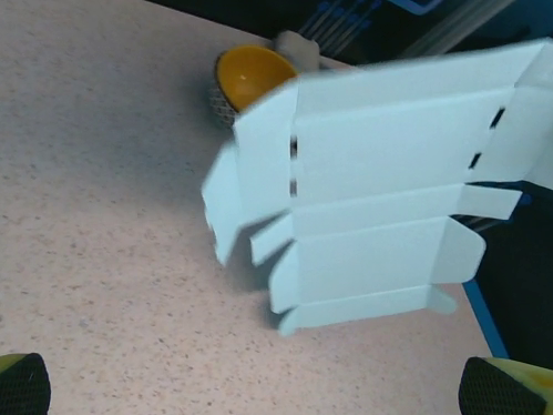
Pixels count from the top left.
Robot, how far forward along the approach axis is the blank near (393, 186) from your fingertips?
Approx. 0.255 metres
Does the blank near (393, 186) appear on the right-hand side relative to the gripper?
Yes
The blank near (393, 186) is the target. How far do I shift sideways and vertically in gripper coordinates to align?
0.111 metres right / 0.062 metres down
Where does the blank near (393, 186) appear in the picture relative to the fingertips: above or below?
Above
